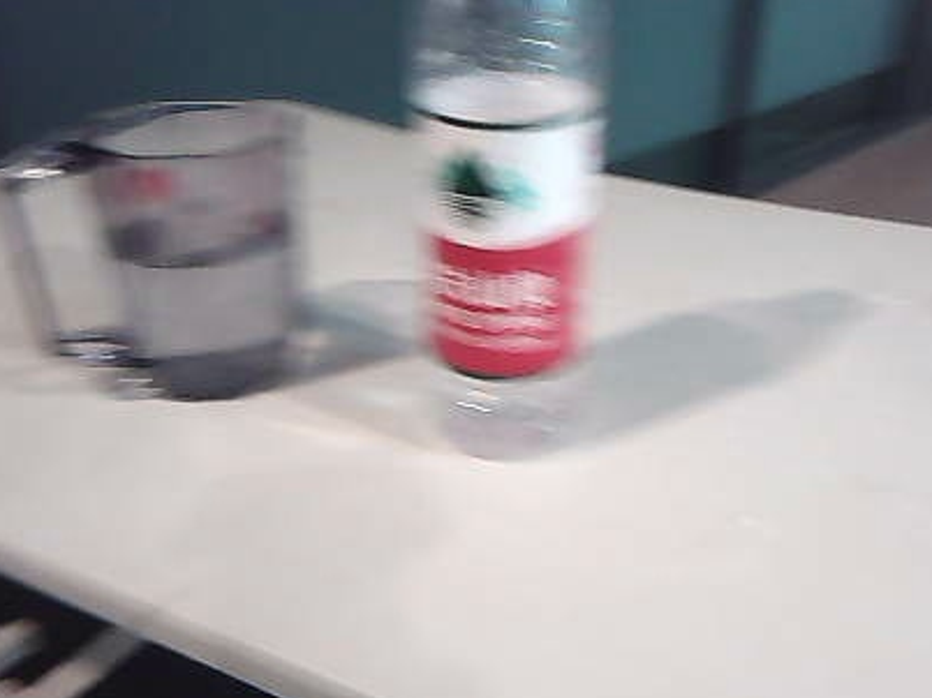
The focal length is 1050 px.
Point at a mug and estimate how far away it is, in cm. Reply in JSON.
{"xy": [188, 179], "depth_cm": 36.7}
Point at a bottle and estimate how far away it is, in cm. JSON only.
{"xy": [507, 52], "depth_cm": 31.0}
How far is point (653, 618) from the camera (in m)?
0.313
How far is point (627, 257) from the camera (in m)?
0.560
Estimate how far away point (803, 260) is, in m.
0.560
